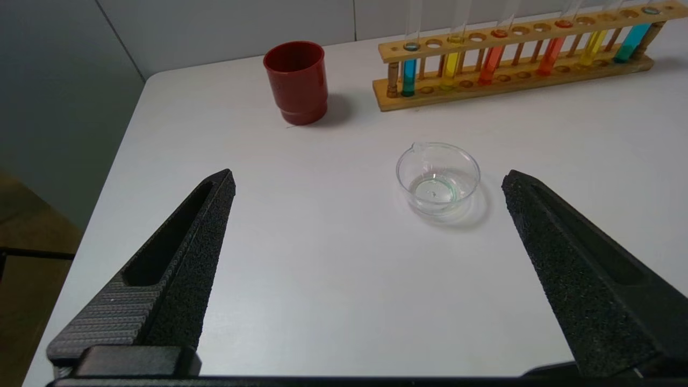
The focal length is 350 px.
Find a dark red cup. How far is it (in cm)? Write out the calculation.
Location: (297, 81)
Opposite edges: (288, 42), (314, 122)
Span in the image = sqrt((314 - 288)**2 + (122 - 42)**2) = 84 px
True span ~ 11.6 cm
Depth = focal length * true span / span in the image = 350 * 11.6 / 84 = 48.3 cm
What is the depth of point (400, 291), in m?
0.336
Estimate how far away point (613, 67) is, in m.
0.508
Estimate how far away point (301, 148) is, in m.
0.473
